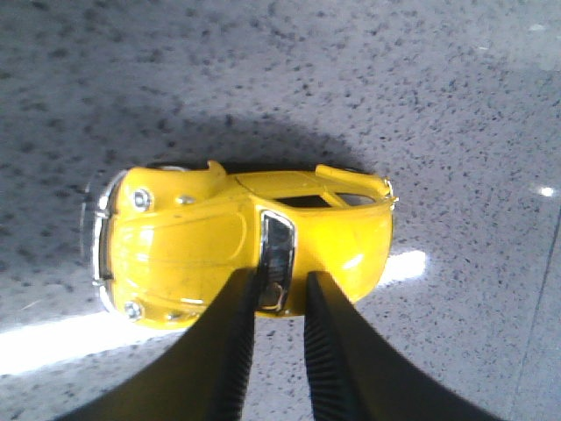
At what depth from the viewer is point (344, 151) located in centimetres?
16.2

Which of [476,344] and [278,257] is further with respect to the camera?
[476,344]

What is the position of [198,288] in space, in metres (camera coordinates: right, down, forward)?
(-0.022, 0.022, 0.108)

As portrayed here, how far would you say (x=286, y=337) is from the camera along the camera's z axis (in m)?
0.170

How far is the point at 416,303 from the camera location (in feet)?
0.728

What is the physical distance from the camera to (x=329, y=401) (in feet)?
0.255

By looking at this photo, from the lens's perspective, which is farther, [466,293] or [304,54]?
[466,293]

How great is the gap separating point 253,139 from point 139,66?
0.041 meters

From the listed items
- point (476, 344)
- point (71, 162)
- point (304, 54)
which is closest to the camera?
point (71, 162)

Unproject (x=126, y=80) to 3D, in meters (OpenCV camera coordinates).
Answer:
(-0.040, -0.031, 0.110)

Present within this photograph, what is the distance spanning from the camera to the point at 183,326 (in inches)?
4.36

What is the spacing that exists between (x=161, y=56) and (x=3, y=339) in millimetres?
82

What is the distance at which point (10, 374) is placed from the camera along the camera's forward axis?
0.111 metres

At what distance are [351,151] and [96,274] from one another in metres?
0.099

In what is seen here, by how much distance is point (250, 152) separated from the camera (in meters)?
0.137

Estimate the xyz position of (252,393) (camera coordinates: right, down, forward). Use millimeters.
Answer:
(-12, 74, 168)

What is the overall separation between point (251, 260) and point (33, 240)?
0.054m

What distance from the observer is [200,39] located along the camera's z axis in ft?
0.388

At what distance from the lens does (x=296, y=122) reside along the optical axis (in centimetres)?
14.5

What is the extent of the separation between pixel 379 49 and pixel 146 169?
0.323 feet

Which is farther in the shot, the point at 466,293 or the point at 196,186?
the point at 466,293

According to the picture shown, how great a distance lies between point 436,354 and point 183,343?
20.9 centimetres

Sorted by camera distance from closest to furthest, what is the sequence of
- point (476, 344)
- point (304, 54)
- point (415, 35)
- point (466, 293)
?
1. point (304, 54)
2. point (415, 35)
3. point (466, 293)
4. point (476, 344)
